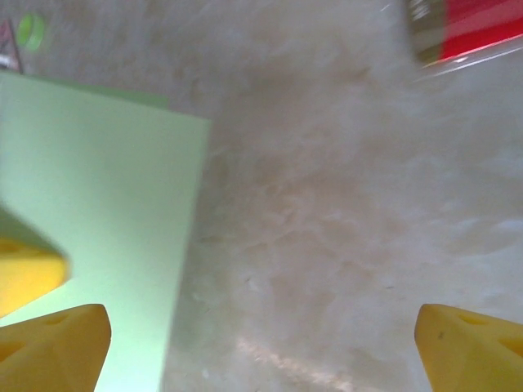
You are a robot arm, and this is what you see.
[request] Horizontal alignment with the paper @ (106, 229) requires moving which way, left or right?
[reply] Left
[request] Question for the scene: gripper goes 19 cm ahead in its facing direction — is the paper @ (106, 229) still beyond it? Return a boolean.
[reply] False
